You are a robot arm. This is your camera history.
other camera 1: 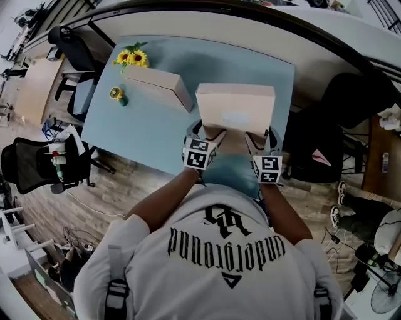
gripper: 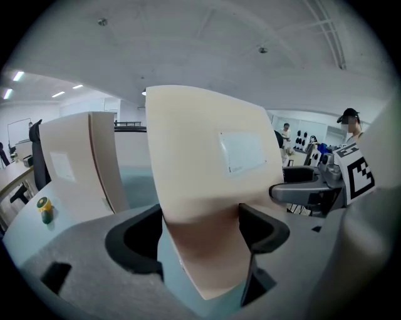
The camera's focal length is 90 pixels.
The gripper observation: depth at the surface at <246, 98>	3.57 metres
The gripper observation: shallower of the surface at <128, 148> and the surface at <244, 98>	The surface at <128, 148>
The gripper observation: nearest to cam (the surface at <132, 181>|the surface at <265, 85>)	The surface at <132, 181>
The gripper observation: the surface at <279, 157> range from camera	0.16 metres
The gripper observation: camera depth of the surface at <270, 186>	0.13 metres
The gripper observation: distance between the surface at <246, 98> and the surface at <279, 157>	4.76 metres
